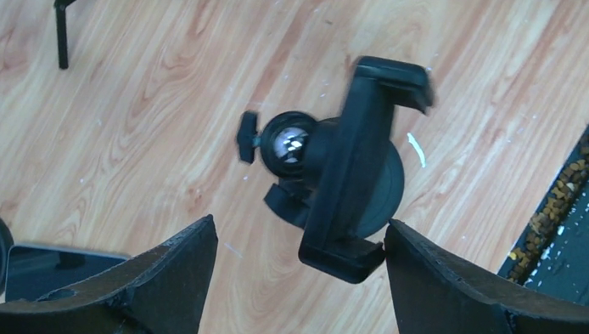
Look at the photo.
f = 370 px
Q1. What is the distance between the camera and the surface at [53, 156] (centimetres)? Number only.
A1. 40.4

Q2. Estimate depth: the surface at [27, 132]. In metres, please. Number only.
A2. 0.414

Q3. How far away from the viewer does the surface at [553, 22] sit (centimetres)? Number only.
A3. 31.1

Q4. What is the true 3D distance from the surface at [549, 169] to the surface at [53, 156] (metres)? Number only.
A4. 0.490

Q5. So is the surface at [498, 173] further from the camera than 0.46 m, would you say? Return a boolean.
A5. False

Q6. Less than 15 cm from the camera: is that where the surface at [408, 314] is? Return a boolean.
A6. True

